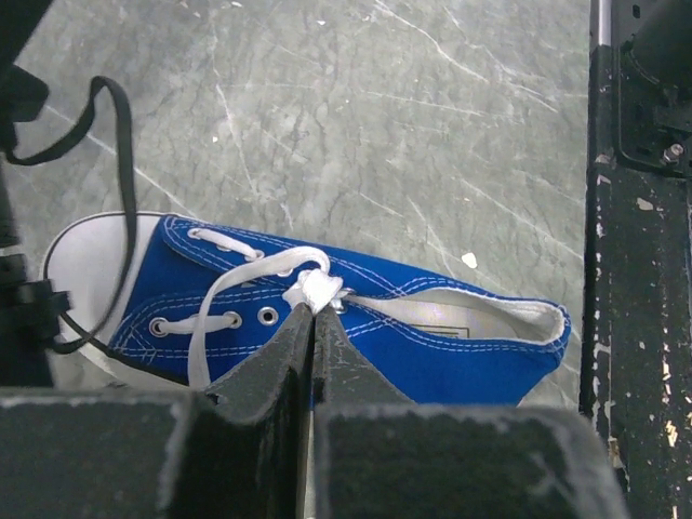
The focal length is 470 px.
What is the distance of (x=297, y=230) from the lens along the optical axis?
28.5 centimetres

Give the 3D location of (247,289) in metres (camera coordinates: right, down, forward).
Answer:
(-0.046, 0.014, 0.215)

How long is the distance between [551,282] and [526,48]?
0.200 metres

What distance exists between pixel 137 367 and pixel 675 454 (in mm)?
285

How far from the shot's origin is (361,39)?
0.356 m

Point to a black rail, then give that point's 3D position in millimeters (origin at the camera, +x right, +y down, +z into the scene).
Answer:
(656, 323), at (188, 39, 285)

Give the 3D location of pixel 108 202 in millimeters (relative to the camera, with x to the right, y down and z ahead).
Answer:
(-145, -35, 280)

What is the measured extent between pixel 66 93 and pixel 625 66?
40.6cm

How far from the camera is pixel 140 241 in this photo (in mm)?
226

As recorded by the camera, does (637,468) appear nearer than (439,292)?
No

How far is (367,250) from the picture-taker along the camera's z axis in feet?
0.935

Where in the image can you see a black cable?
(121, 141)

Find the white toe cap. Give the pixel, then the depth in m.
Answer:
(85, 261), 0.222 m

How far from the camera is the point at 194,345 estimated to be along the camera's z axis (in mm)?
210

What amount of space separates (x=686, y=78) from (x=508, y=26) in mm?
134

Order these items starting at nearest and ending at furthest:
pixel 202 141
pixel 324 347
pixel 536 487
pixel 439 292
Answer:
1. pixel 536 487
2. pixel 324 347
3. pixel 439 292
4. pixel 202 141

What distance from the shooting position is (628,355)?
275mm

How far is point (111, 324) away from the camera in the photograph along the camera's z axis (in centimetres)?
21.5

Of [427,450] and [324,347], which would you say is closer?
[427,450]

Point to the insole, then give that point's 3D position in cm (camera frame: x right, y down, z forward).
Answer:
[451,315], at (5.3, 2.8, 23.6)

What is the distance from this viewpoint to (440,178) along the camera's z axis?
1.023 ft

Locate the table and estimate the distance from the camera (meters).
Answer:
(366, 118), 0.326 meters
